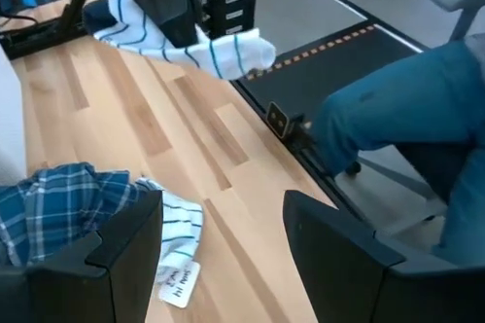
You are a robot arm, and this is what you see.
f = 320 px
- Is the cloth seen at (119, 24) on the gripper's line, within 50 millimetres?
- No
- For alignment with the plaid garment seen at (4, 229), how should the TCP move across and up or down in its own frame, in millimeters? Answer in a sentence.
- It's 190 millimetres left and 112 millimetres down.
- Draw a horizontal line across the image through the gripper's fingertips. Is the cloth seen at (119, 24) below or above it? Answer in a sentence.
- The cloth seen at (119, 24) appears above the gripper's fingertips in the image.
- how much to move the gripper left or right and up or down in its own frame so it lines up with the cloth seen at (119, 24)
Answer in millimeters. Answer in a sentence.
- It's 73 millimetres left and 65 millimetres up in the gripper's frame.
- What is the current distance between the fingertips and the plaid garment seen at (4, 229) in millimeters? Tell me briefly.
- 268 millimetres from the fingertips.
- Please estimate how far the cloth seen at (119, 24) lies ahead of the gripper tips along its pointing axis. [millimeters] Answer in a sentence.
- The cloth seen at (119, 24) is 175 millimetres ahead.
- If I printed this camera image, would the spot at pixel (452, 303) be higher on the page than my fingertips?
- No.
